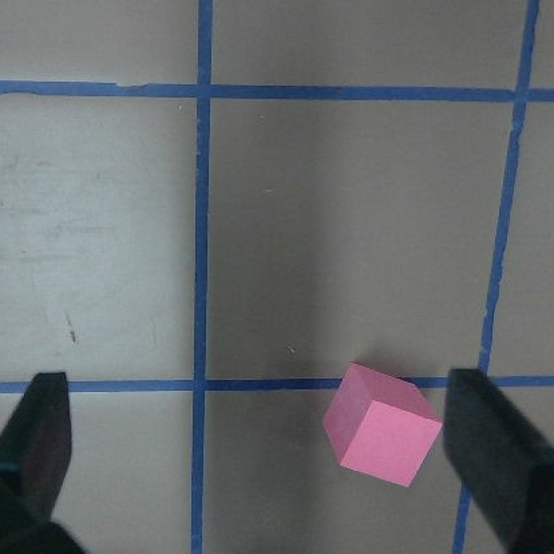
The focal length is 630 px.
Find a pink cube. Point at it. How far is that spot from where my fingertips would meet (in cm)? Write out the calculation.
Where the fingertips would meet: pixel (256, 383), depth ≈ 15.9 cm
Pink cube: pixel (383, 427), depth ≈ 46.6 cm
Forward = object depth - fingertip depth = 46.6 - 15.9 = 30.7 cm
Right of the fingertips ≈ 11.6 cm
Down from the fingertips ≈ 10.8 cm
Straight-line distance = √(forward² + right² + down²) = √(30.7² + 11.6² + 10.8²) = 34.5 cm
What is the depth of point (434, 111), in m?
0.470
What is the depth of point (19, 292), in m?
0.491
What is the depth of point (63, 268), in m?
0.487
